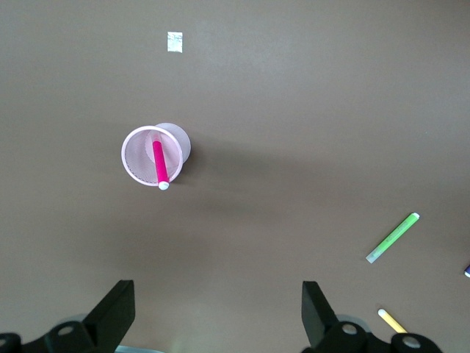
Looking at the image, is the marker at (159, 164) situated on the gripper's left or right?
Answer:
Left.
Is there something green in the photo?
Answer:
Yes, a green marker.
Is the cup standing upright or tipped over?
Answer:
Tipped on its side.
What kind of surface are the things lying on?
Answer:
They are on a plain, smooth grey-brown surface.
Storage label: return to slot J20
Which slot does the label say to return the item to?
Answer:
The label says to return it to slot J20.
